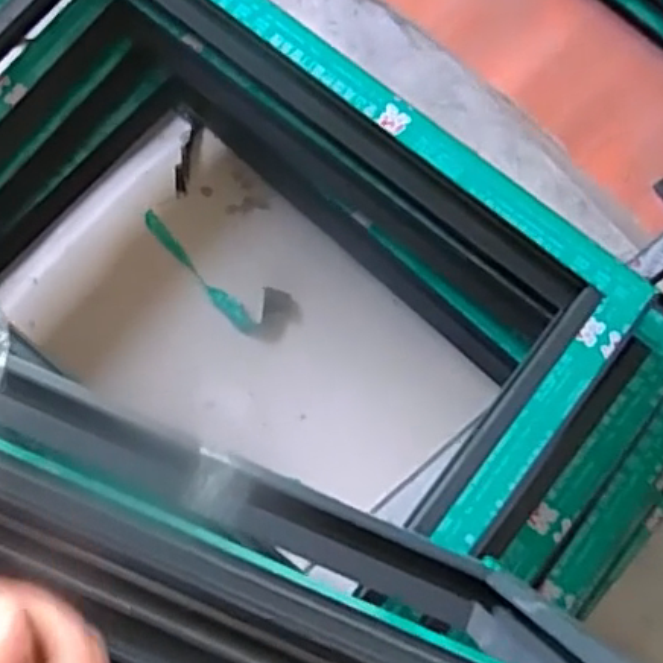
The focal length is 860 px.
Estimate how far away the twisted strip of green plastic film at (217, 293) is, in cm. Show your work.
Opposite edges: (143, 218), (291, 312)
True span ≈ 28.2 cm
Span in the image = sqrt((291 - 143)^2 + (312 - 218)^2) = 175 px
Depth = focal length * true span / span in the image = 860 * 28.2 / 175 = 138.6 cm
